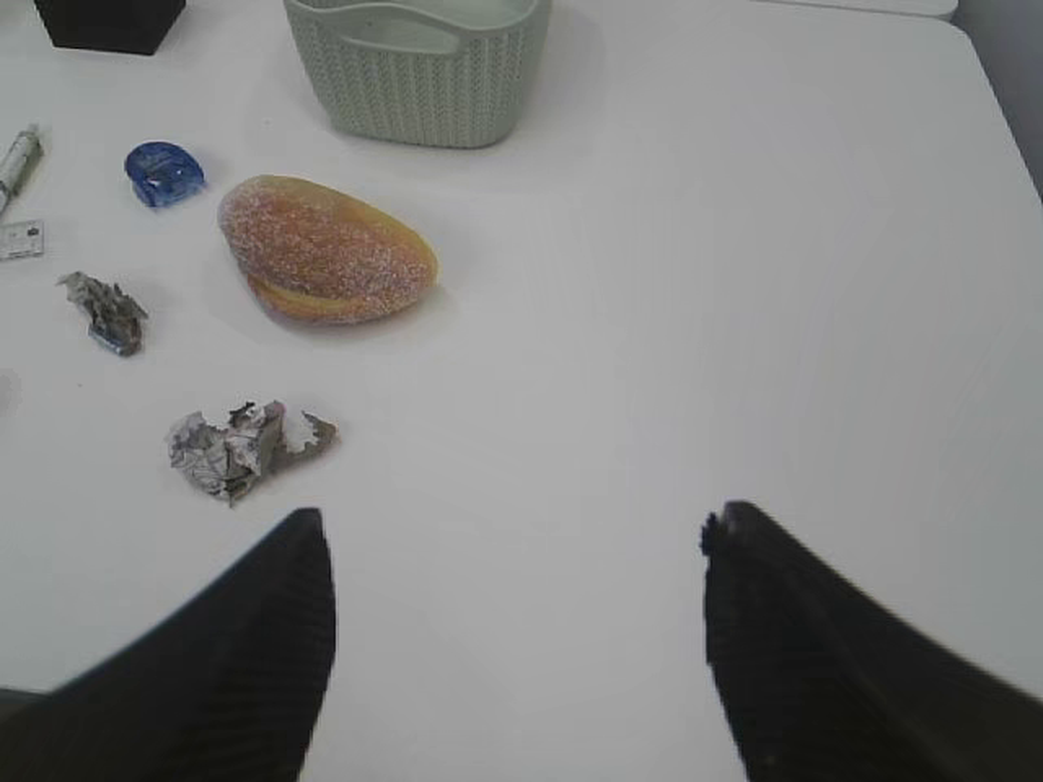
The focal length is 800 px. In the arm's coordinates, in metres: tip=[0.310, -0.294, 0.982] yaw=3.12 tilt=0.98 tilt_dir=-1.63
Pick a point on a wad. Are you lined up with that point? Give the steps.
Wad: pixel (237, 445)
Where the gripper would land if lowered straight down: (476, 731)
Gap right in the picture ≈ -0.108 m
Gap up in the picture ≈ 0.118 m
Picture right, in the arm's axes = (cos(yaw), sin(yaw)) = (cos(3.12), sin(3.12)) = (-1.000, 0.022)
Picture up, in the arm's axes = (-sin(yaw), cos(yaw)) = (-0.022, -1.000)
Move = gap right × picture right + gap up × picture up = -0.108 × (-1.000, 0.022) + 0.118 × (-0.022, -1.000) = (0.105, -0.120) m
Target = tip + move = (0.310, -0.294) + (0.105, -0.120) = (0.415, -0.414) m
Length of the move = √(0.105² + (-0.120)²) = 0.159 m
Lined up (within 0.02 m)? 0.159 ≥ 0.02, so no
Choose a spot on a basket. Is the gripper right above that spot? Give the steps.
Basket: pixel (416, 74)
Where the gripper would land if lowered straight down: (476, 731)
Gap right in the picture ≈ -0.038 m
Gap up in the picture ≈ 0.336 m
Picture right, in the arm's axes = (cos(yaw), sin(yaw)) = (cos(3.12), sin(3.12)) = (-1.000, 0.022)
Picture up, in the arm's axes = (-sin(yaw), cos(yaw)) = (-0.022, -1.000)
Move = gap right × picture right + gap up × picture up = -0.038 × (-1.000, 0.022) + 0.336 × (-0.022, -1.000) = (0.031, -0.337) m
Target = tip + move = (0.310, -0.294) + (0.031, -0.337) = (0.341, -0.631) m
Length of the move = √(0.031² + (-0.337)²) = 0.338 m
Lined up (within 0.02 m)? 0.338 ≥ 0.02, so no
